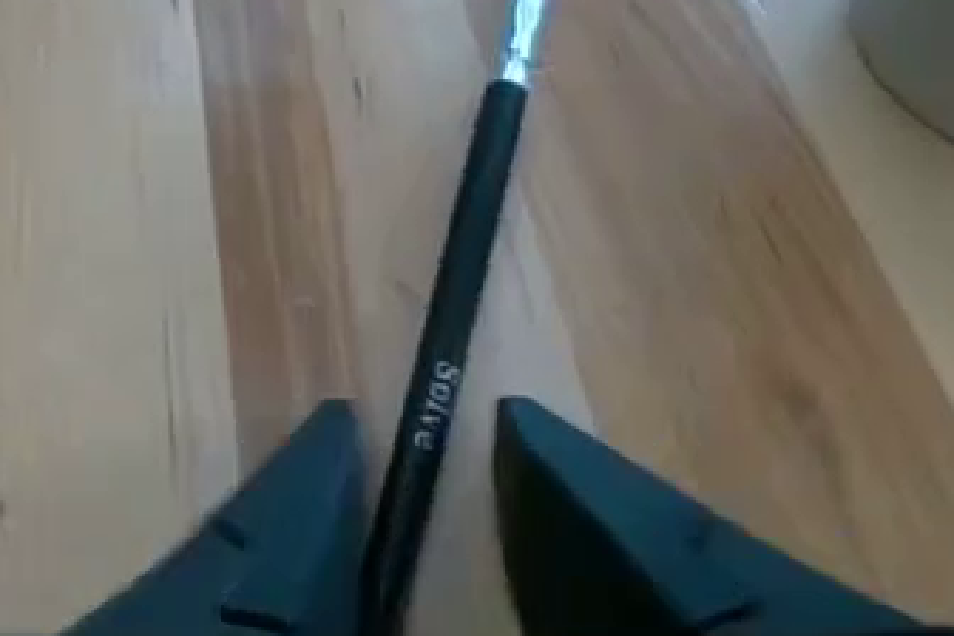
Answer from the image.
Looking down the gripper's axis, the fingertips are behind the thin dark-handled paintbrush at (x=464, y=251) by 6 mm.
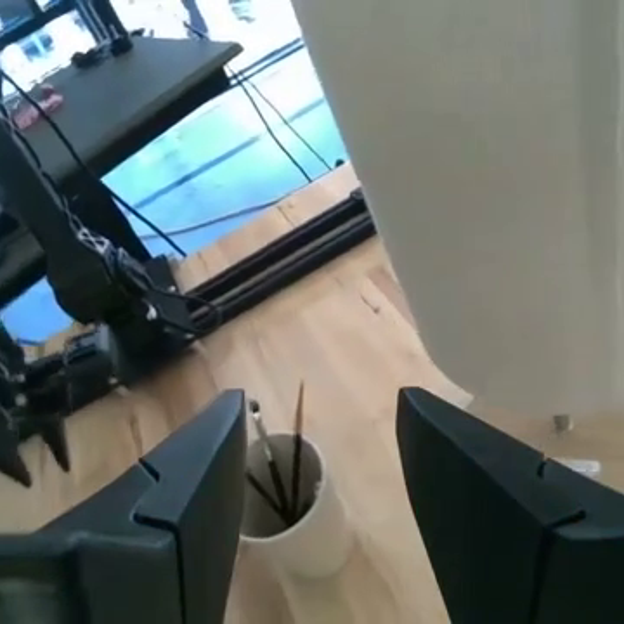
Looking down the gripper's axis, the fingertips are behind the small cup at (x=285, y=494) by 257 mm.
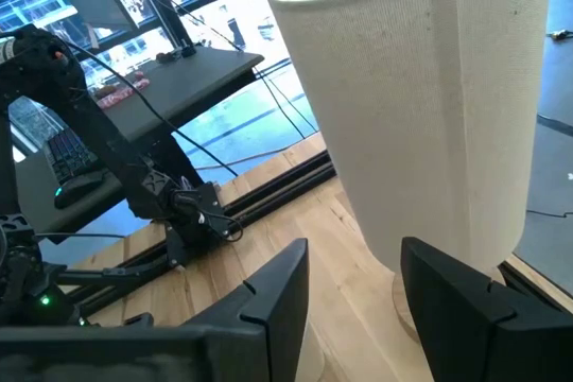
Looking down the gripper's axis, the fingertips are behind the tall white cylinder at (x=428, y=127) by 90 mm.
